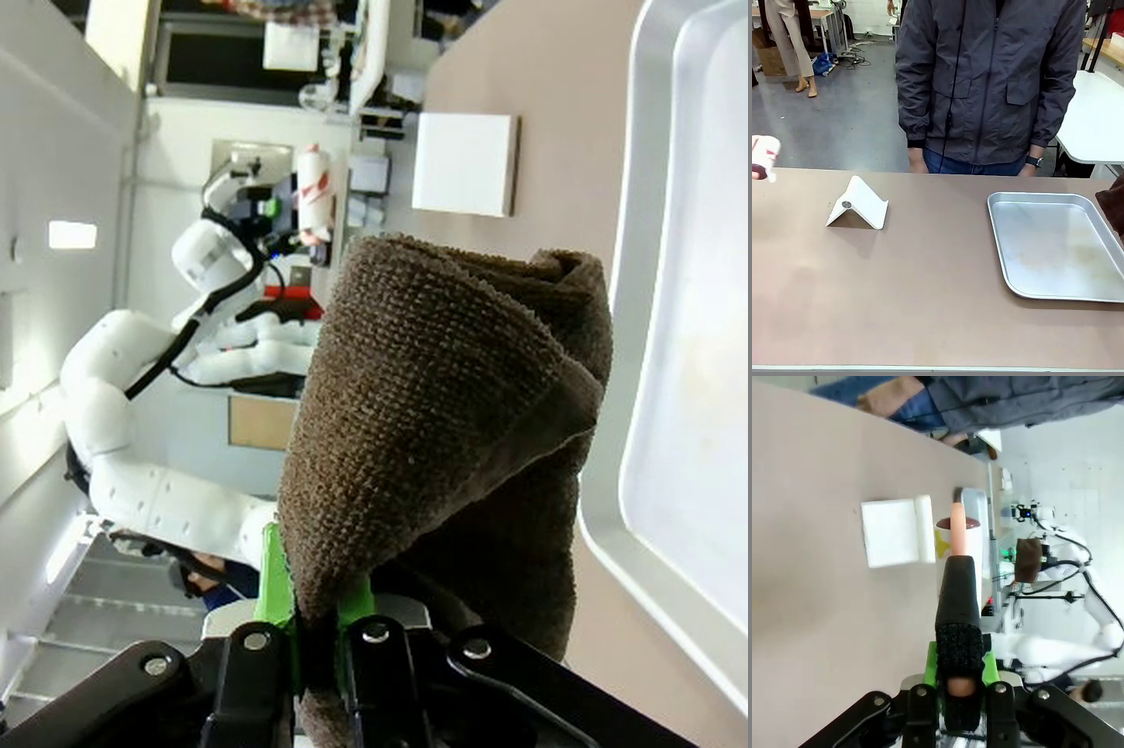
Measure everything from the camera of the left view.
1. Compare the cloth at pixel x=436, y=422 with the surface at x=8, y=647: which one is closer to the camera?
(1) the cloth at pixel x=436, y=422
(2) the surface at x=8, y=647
1
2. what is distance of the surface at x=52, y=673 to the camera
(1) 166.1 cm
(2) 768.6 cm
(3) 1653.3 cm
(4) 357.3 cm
4
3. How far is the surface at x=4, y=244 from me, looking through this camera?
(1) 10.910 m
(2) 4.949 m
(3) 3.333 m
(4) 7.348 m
3
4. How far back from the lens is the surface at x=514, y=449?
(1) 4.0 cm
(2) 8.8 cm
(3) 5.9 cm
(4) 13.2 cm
4
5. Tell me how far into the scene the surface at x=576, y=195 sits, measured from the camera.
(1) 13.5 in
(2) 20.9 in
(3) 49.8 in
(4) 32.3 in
2
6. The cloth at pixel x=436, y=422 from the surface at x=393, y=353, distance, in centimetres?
1.5 cm
